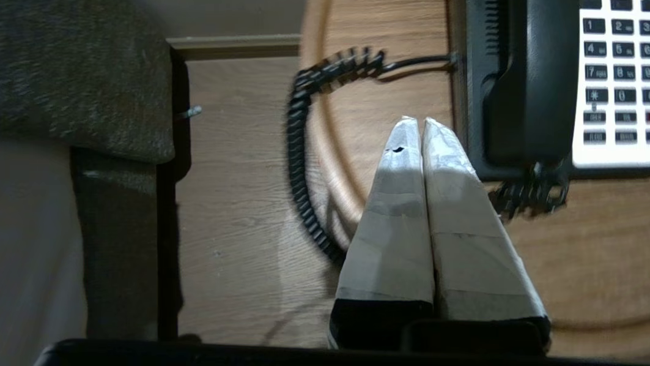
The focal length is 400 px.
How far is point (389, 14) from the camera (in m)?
0.294
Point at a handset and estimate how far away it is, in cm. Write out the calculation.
Pixel: (529, 103)
Opposite edges: (504, 43), (578, 49)
Apparent span = √((578 − 504)² + (49 − 43)²) = 74 px
True span ≈ 4.0 cm
Distance from the camera = focal length × true span ÷ apparent span = 400 × 4.0 ÷ 74 = 21.6 cm
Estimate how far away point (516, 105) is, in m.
0.228
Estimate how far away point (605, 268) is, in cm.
28.8
